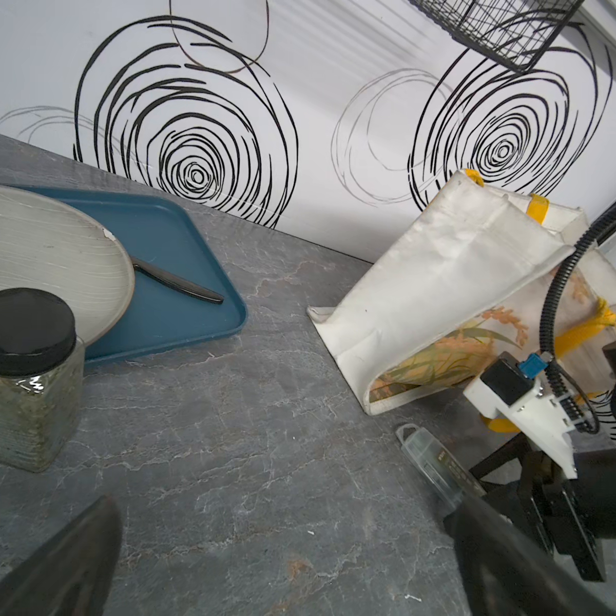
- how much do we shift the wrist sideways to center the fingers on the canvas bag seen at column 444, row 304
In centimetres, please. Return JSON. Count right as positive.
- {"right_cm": 14.6}
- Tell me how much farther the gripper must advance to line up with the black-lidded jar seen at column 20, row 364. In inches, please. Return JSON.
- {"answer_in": 2.6}
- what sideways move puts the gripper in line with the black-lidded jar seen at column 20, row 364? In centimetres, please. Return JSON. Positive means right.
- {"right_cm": -12.1}
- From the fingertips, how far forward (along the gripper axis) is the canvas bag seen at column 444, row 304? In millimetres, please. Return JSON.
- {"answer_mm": 229}
